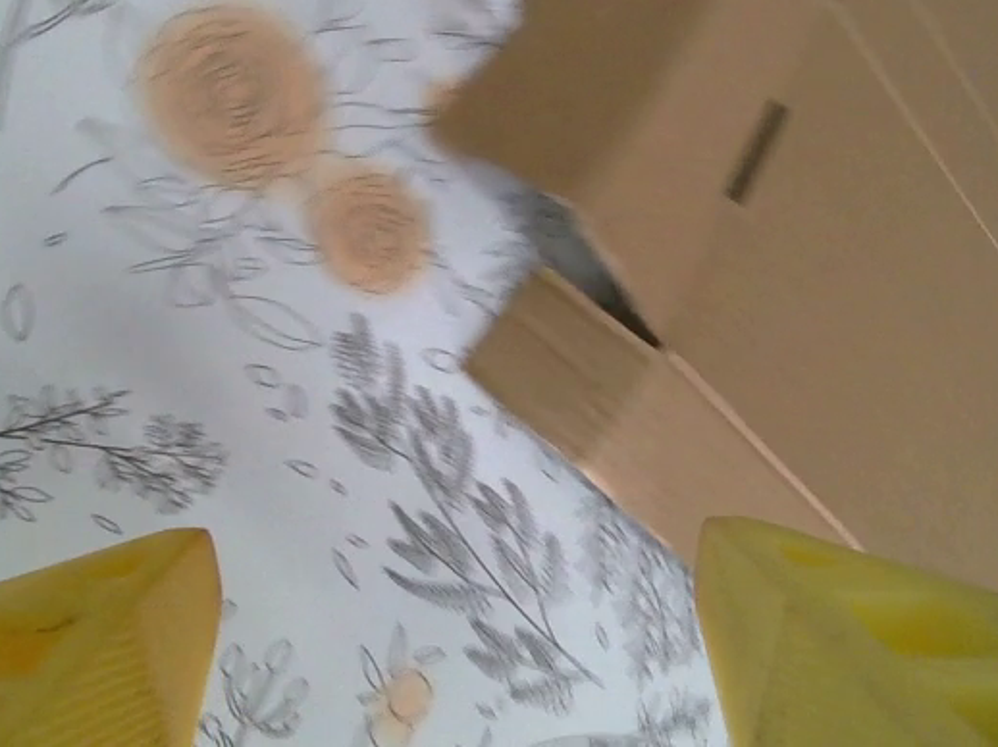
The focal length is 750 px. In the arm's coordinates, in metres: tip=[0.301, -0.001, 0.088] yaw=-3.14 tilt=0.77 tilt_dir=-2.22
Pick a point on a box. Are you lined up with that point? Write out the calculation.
Box: pixel (777, 87)
Where the gripper would land if lowered straight down: (277, 493)
Offset right in the picture: about 0.145 m
Offset up in the picture: about 0.110 m
Picture right, in the arm's axes = (cos(yaw), sin(yaw)) = (cos(-3.14), sin(-3.14)) = (-1.000, -0.002)
Picture up, in the arm's axes = (-sin(yaw), cos(yaw)) = (0.002, -1.000)
Move = offset right * picture right + offset up * picture up = 0.145 * (-1.000, -0.002) + 0.110 * (0.002, -1.000) = (-0.145, -0.110) m
Target = tip + move = (0.301, -0.001) + (-0.145, -0.110) = (0.156, -0.111) m
Length of the move = sqrt((-0.145)^2 + (-0.110)^2) = 0.182 m
Lined up (within 0.02 m)? 0.182 >= 0.02, so no
